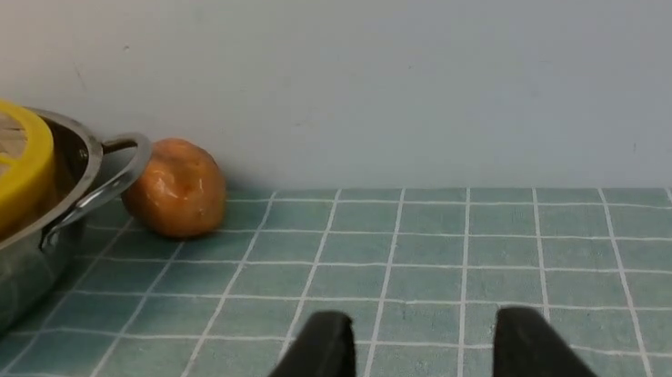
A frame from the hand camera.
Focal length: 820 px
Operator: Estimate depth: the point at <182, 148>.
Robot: 579 millimetres
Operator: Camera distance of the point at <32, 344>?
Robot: 487 millimetres
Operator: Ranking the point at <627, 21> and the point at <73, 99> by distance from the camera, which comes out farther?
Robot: The point at <73, 99>
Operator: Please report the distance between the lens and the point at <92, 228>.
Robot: 610 millimetres
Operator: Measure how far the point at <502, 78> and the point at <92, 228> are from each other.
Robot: 312 millimetres
